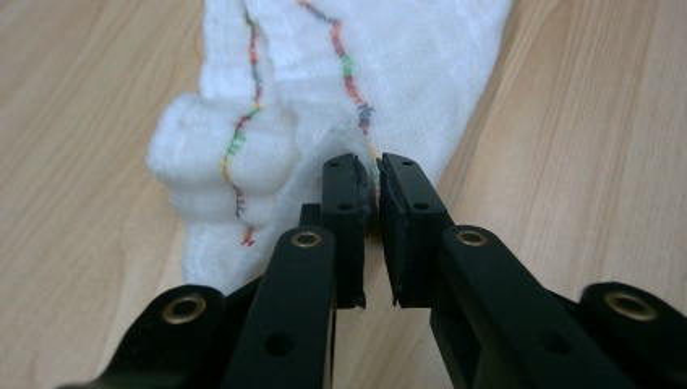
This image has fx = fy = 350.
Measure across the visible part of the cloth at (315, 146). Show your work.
Actual size ≈ 10.2 cm
Edge pixels: (149, 146), (456, 146)
Apparent size = 456 − 149 = 307 px
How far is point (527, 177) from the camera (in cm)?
13.9
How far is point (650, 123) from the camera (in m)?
0.14
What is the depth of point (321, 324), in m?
0.06
